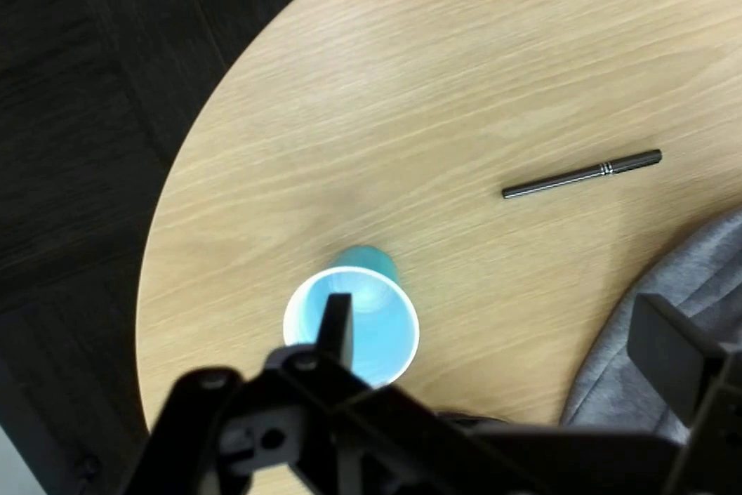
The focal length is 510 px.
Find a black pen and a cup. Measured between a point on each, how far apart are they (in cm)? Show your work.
Black pen: at (578, 174), depth ≈ 44.0 cm
Cup: at (385, 326), depth ≈ 42.7 cm
Difference across the image ≈ 20.9 cm
Depth difference = 44.0 - 42.7 = 1.3 cm
Total distance = sqrt(difference across the image^2 + depth difference^2) = sqrt(20.9^2 + 1.3^2) = 20.9 cm
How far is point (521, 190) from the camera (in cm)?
44.7
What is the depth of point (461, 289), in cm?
48.2
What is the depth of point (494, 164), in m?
0.447
